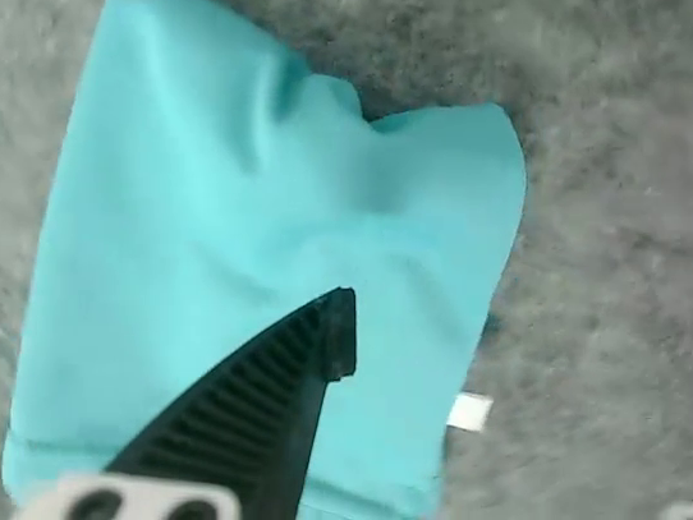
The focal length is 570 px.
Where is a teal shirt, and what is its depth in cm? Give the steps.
Position in the image: (257, 226)
Edges: (44, 223), (480, 338)
Apparent span = sqrt((480 - 44)^2 + (338 - 223)^2) = 451 px
Physical span: about 14.2 cm
Depth = focal length * physical span / apparent span = 570 * 14.2 / 451 = 17.9 cm
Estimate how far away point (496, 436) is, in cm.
21.7
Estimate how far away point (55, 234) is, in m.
0.180
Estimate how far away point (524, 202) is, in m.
0.183
